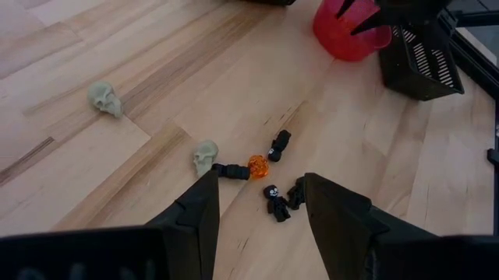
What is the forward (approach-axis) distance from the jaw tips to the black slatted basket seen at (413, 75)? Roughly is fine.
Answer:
271 millimetres
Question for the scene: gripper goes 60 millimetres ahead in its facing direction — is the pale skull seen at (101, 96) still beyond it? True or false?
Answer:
true
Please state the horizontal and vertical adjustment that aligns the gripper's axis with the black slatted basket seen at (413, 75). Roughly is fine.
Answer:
right 219 millimetres, up 24 millimetres
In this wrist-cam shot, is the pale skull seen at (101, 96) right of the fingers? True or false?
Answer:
false
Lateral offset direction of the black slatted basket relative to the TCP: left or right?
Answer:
right
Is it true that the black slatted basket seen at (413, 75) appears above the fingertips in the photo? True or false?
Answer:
true
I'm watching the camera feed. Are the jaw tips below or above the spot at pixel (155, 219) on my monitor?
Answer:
above
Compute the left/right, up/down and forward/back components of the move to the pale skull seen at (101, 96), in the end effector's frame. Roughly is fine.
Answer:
left 133 millimetres, up 20 millimetres, forward 109 millimetres
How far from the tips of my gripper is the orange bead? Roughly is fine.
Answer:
135 millimetres
